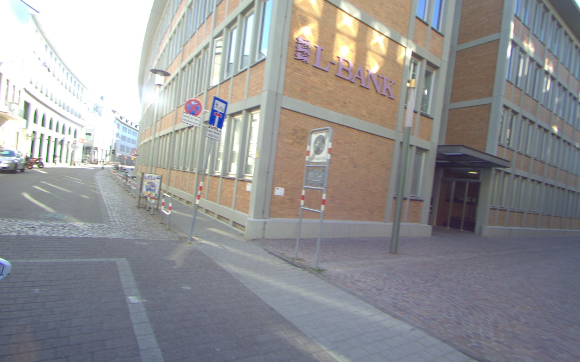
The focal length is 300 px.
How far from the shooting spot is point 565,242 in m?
16.5

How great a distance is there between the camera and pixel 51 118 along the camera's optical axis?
45.6 m

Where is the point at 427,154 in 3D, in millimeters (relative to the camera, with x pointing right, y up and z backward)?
(5530, 1375, -12100)

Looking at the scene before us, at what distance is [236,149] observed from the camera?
9.47 metres

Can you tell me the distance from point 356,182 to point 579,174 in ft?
79.9

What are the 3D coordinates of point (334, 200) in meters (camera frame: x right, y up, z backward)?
(1.36, -0.33, -9.35)

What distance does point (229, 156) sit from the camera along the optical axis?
32.3 feet

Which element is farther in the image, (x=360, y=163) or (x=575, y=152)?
(x=575, y=152)

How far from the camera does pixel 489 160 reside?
13016mm

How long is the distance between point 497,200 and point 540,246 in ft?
10.0

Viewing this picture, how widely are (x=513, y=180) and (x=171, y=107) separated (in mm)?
20132

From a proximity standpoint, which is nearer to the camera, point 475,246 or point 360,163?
point 360,163

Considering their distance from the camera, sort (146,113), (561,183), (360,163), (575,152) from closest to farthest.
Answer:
(360,163) < (561,183) < (575,152) < (146,113)

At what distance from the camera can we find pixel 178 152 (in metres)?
15.1

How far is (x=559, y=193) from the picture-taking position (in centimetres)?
2130

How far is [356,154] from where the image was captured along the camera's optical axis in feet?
31.8

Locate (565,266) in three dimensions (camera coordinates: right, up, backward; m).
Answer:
(8.20, -2.24, -8.93)

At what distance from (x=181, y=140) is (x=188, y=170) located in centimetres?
271

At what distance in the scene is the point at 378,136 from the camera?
1023 centimetres

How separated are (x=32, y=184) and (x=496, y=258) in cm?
1858

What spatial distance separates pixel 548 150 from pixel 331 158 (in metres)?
20.9

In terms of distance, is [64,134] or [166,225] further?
[64,134]

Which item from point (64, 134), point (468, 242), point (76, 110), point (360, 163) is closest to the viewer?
point (360, 163)
